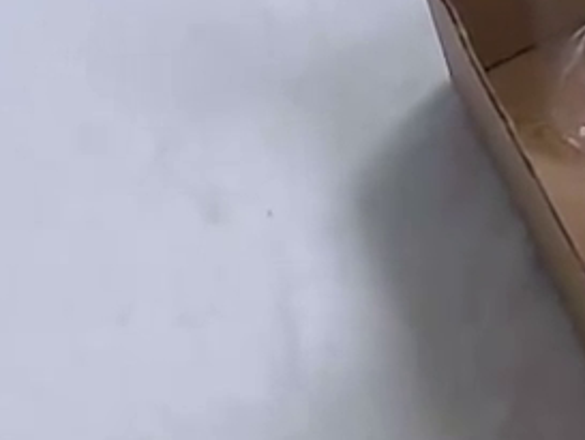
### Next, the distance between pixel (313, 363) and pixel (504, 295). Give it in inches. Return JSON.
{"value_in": 1.7}

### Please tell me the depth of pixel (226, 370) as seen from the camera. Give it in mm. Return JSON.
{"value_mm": 216}

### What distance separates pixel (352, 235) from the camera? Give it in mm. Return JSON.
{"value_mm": 226}

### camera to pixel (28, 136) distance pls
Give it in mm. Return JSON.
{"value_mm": 266}

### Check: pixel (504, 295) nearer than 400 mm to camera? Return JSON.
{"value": true}

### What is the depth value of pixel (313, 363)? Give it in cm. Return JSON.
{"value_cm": 21.2}

